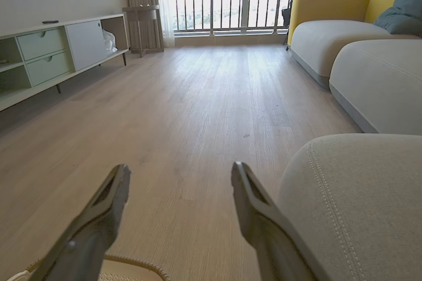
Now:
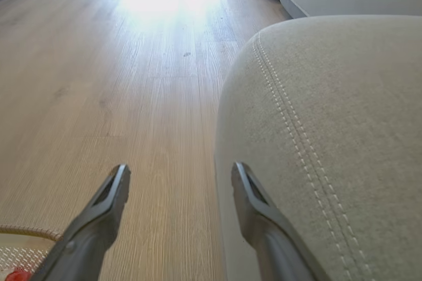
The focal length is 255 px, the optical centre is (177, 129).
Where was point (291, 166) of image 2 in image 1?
[331, 235]
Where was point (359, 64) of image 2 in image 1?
[377, 176]
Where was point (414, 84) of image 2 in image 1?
[408, 194]
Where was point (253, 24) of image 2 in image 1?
[306, 112]
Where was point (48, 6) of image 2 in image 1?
[132, 87]
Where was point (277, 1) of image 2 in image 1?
[328, 92]
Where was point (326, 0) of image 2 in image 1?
[375, 100]
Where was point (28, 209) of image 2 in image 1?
[120, 253]
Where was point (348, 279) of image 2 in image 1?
out of view
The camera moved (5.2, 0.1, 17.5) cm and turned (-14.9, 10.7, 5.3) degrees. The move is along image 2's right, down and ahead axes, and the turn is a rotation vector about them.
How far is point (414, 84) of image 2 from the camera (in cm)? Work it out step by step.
Match in image 1: (408, 194)
Lens distortion: too large to triangulate
Estimated depth ≈ 17.7 cm
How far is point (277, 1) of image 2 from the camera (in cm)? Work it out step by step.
Match in image 1: (328, 92)
Lens distortion: small
Without the rotation = (328, 92) rotated by (14.9, -10.7, -5.3) degrees = (271, 15)
Disparity in y = 15 - 1 = 14 px
Pixels from centre = 15 - 129 = -114 px
Depth = (focal length × move down - pixels from centre × move ahead) / disparity = (255 × 0.1 - (-114) × 17.5) / 14 = (25.5 - (-1995)) / 14 = 2020.5 / 14 = 144.3 cm
